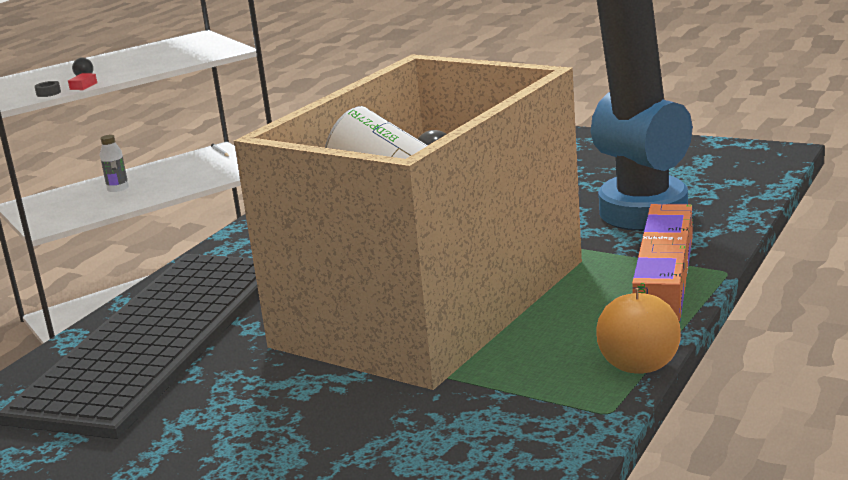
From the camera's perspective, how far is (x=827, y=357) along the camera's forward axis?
232.6cm

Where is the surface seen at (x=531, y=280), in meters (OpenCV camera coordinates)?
(0.110, 0.041, 1.262)

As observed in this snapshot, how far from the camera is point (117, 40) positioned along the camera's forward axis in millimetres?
5286

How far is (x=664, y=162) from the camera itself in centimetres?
139.3

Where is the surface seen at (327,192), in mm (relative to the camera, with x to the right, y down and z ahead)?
(-87, -43, 1110)

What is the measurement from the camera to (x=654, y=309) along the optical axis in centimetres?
109.6

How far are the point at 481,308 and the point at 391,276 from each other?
0.120 meters

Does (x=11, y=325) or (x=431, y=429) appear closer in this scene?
(x=431, y=429)

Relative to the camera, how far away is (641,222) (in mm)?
1409

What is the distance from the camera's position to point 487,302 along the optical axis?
1.193 metres

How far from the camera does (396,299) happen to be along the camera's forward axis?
111.4 cm

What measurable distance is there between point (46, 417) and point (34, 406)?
2.3 centimetres

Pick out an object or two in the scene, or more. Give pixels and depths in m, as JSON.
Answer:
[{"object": "keyboard", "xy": [138, 350], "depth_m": 1.226}]

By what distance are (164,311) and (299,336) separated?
0.592 feet

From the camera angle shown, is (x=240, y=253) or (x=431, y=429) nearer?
(x=431, y=429)

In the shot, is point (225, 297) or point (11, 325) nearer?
point (225, 297)

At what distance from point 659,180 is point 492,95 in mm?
235

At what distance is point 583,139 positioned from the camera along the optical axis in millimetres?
1722
